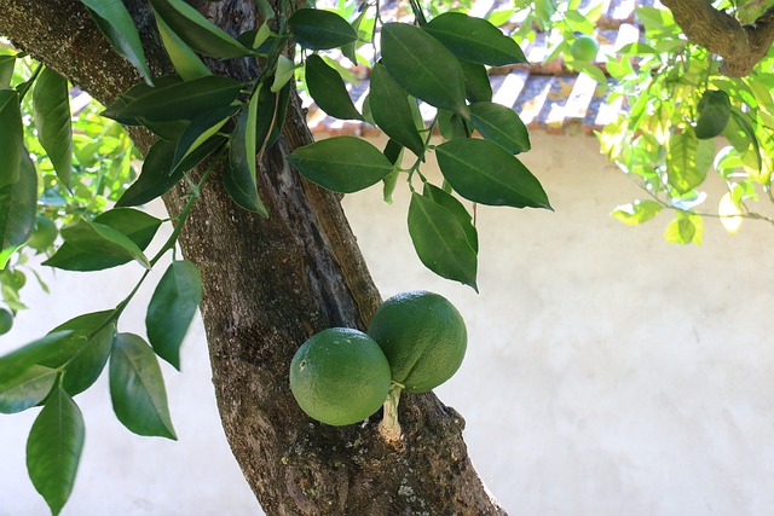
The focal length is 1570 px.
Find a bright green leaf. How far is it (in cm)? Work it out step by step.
Location: (138, 388)
Edges: (121, 334), (155, 435)
Span in pixels = sqrt((155 - 121)**2 + (435 - 334)**2) = 107 px
Actual span ~ 6.8 cm
Distance = focal length * actual span / span in pixels = 1570 * 6.8 / 107 = 99.8 cm
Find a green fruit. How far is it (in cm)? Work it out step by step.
Location: (420, 338)
Edges: (399, 294), (440, 383)
Span in pixels = sqrt((440 - 399)**2 + (383 - 294)**2) = 98 px
Actual span ~ 7.4 cm
Distance = focal length * actual span / span in pixels = 1570 * 7.4 / 98 = 118.6 cm
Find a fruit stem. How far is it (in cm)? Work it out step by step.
Location: (391, 415)
Edges: (388, 441), (394, 382)
Span in pixels = sqrt((394 - 388)**2 + (441 - 382)**2) = 59 px
Actual span ~ 4.5 cm
Distance = focal length * actual span / span in pixels = 1570 * 4.5 / 59 = 119.7 cm
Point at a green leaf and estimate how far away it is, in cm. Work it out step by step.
Location: (180, 99)
Edges: (104, 115), (241, 86)
Span in pixels = sqrt((241 - 104)**2 + (115 - 86)**2) = 140 px
Actual span ~ 9.7 cm
Distance = focal length * actual span / span in pixels = 1570 * 9.7 / 140 = 108.8 cm
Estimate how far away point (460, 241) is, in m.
1.10
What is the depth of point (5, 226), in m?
1.10
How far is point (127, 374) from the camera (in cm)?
101.2
